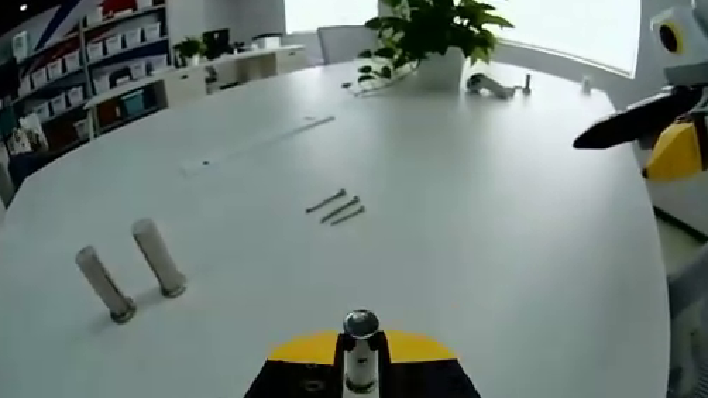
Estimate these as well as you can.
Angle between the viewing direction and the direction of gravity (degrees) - 57 deg
